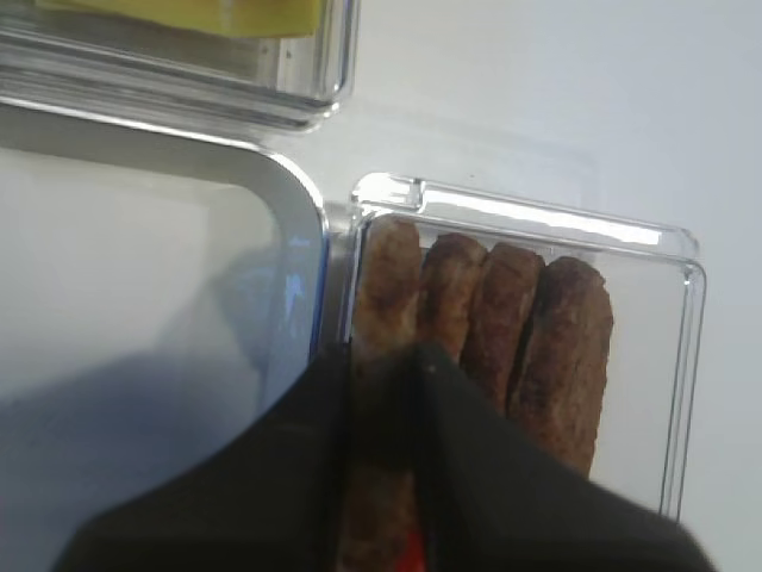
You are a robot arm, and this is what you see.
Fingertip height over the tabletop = 9.1 centimetres
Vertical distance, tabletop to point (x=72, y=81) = 2.8 centimetres
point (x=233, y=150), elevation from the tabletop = 1.9 centimetres
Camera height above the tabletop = 20.3 centimetres
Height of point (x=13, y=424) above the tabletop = 0.0 centimetres
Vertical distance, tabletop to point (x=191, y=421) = 0.0 centimetres
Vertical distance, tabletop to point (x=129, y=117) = 2.0 centimetres
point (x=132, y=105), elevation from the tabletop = 2.2 centimetres
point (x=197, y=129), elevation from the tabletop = 2.0 centimetres
